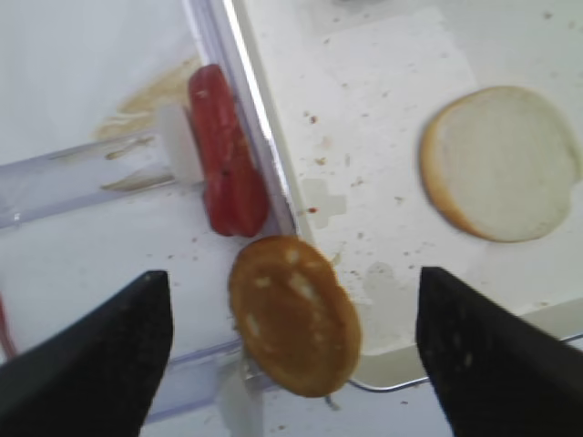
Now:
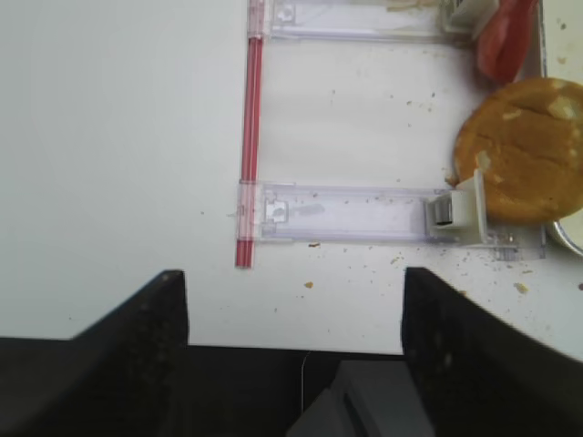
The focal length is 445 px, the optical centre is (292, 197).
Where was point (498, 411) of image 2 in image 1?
on the gripper
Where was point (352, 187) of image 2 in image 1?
hidden
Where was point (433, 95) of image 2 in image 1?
[194, 240]
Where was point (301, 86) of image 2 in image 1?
[41, 279]
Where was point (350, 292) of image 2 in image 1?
out of view
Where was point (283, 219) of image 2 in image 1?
hidden
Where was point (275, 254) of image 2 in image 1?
out of view
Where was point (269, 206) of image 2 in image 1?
hidden
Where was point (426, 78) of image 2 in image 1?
[181, 225]
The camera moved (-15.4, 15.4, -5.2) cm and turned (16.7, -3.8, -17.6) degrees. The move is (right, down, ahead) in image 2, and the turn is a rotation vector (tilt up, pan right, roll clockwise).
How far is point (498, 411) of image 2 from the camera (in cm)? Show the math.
In image 1: it moves with the camera, so can't triangulate
Depth ≈ 6.9 cm
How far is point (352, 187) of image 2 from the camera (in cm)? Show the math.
In image 1: hidden, so can't triangulate
Depth ≈ 29.3 cm
